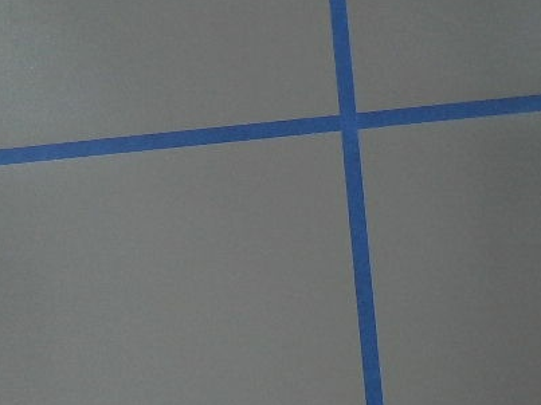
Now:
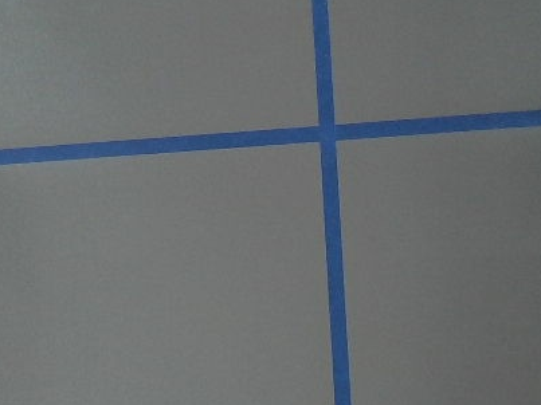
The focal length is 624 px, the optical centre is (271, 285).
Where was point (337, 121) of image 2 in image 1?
[358, 109]
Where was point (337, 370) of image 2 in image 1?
[367, 367]
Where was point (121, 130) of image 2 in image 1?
[135, 125]
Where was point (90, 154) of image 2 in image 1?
[103, 151]
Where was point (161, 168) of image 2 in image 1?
[178, 162]
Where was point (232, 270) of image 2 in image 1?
[254, 265]
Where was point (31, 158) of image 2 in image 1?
[42, 157]
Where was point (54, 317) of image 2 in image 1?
[68, 320]
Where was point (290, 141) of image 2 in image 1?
[311, 131]
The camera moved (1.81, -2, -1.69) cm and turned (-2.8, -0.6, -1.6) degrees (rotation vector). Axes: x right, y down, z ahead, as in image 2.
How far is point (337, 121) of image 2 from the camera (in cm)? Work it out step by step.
Same point in image 1: (358, 109)
Lens distortion: small
Corrected for the turn = (358, 109) rotated by (2.8, 0.6, 1.6) degrees = (371, 78)
Disparity in y = 78 - 121 = -43 px
Pixels from centre = 78 - 285 = -207 px
Depth = (focal length · move down - pixels from centre · move ahead) / disparity = (624 · (-2) - (-207) · (-1.69)) / (-43) = (-1248 - 349.83) / (-43) = -1597.83 / (-43) = 37.2 cm
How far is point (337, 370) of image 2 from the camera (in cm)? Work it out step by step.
Same point in image 1: (367, 367)
Lens distortion: small
Corrected for the turn = (367, 367) rotated by (2.8, 0.6, 1.6) degrees = (371, 339)
Disparity in x = 371 - 337 = 34 px
Pixels from centre = 371 - 271 = 100 px
Depth = (focal length · move right - pixels from centre · move ahead) / disparity = (624 · 1.81 - 100 · (-1.69)) / 34 = (1129.44 - (-169)) / 34 = 1298.44 / 34 = 38.2 cm
